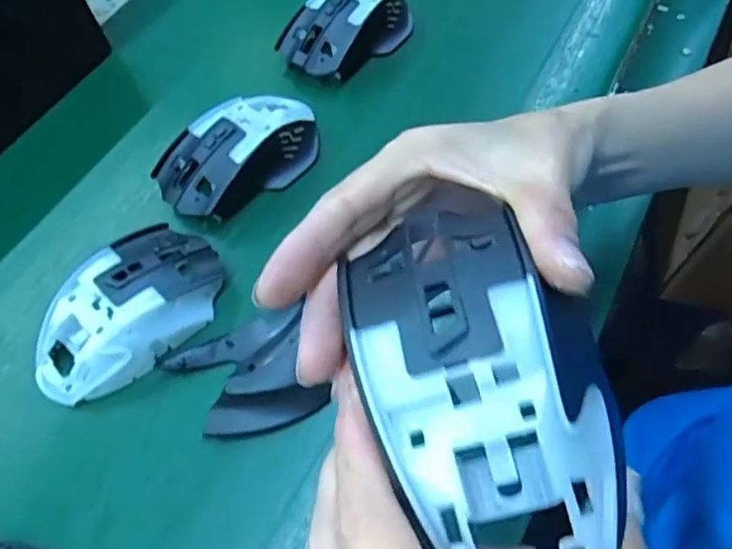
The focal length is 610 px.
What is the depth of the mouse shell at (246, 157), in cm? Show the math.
Edges: (162, 199), (315, 116)
Physical span ≈ 11.6 cm
Span in pixels = √((315 − 162)² + (199 − 116)²) = 174 px
Depth = focal length × physical span ÷ span in pixels = 610 × 11.6 ÷ 174 = 40.7 cm
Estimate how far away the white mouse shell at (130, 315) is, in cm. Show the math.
Edges: (37, 385), (211, 245)
Physical span ≈ 12.6 cm
Span in pixels = √((211 − 37)² + (385 − 245)²) = 223 px
Depth = focal length × physical span ÷ span in pixels = 610 × 12.6 ÷ 223 = 34.5 cm
